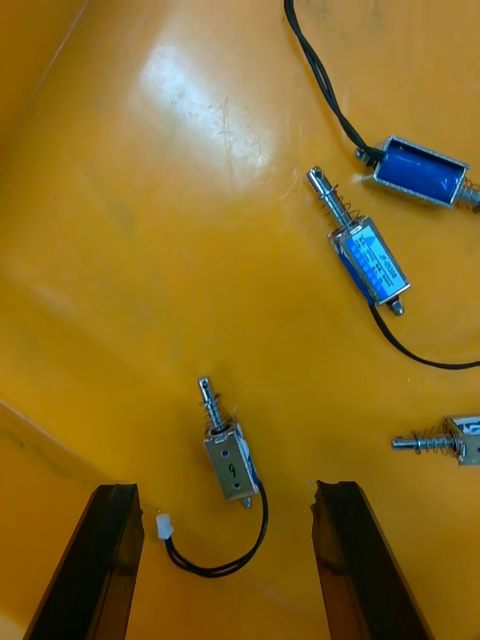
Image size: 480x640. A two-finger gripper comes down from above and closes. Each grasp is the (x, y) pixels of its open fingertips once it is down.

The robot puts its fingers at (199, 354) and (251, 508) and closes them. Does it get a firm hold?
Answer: Yes

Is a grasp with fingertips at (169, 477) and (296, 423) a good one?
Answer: Yes

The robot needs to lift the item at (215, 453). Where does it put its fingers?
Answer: [[190, 462], [272, 434]]

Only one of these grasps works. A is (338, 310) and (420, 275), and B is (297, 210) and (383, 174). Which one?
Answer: A

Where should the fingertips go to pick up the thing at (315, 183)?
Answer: [[320, 286], [409, 234]]

